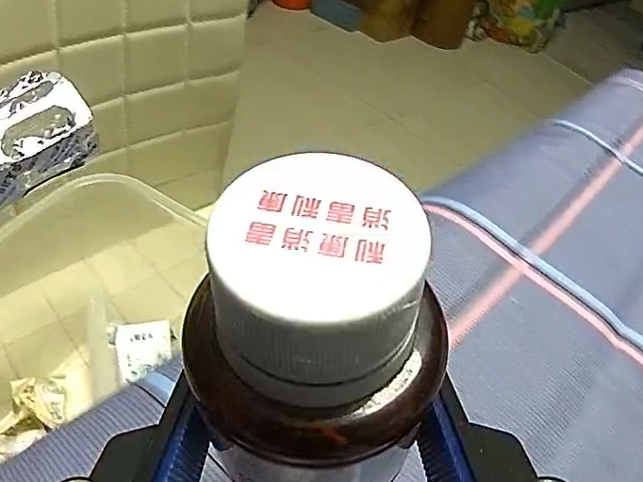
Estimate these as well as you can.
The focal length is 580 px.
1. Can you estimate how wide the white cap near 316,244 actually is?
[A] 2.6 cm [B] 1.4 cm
[A]
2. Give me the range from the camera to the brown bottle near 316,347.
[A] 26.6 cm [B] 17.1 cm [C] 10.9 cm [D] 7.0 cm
[D]
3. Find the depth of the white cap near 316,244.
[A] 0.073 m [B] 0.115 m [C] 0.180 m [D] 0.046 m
[A]
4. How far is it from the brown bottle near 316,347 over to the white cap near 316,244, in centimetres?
1.3 cm
